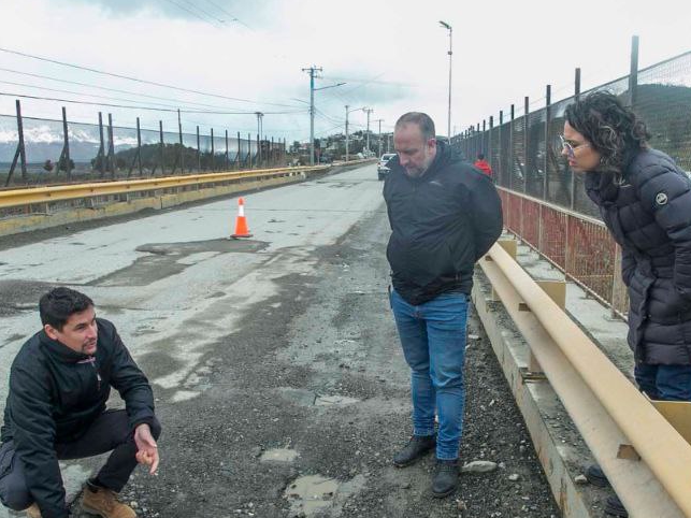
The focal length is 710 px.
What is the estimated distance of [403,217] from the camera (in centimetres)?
397

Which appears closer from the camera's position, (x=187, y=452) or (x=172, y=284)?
(x=187, y=452)

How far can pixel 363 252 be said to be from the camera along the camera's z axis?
11826 millimetres

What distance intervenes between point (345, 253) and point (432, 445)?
25.3 ft

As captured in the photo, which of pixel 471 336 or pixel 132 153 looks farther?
pixel 132 153

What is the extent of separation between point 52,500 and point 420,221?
2215 mm

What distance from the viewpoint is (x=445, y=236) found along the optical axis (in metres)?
3.86

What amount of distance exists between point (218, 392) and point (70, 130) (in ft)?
59.2

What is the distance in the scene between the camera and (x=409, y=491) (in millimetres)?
3671

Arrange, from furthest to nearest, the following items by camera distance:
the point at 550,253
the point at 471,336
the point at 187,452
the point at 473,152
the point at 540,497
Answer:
the point at 473,152 > the point at 550,253 > the point at 471,336 > the point at 187,452 > the point at 540,497

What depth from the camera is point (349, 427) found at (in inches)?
177

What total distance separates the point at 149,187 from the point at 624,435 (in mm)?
18132

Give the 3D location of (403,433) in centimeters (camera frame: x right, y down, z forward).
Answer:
(37, 111, 438)

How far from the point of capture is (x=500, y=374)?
5455mm

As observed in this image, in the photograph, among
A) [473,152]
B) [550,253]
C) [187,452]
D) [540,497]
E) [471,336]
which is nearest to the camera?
[540,497]

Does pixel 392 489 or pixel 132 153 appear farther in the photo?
pixel 132 153

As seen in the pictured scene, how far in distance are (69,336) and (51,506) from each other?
71 centimetres

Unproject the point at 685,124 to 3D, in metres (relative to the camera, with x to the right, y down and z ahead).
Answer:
(2.64, -1.04, 5.32)

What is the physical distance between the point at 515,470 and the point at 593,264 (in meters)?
3.21

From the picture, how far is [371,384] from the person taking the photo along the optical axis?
5307 millimetres

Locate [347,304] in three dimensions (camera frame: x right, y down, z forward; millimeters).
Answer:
(45, 523, 7921)

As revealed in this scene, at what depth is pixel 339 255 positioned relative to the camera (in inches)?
451

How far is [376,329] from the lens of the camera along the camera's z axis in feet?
22.5
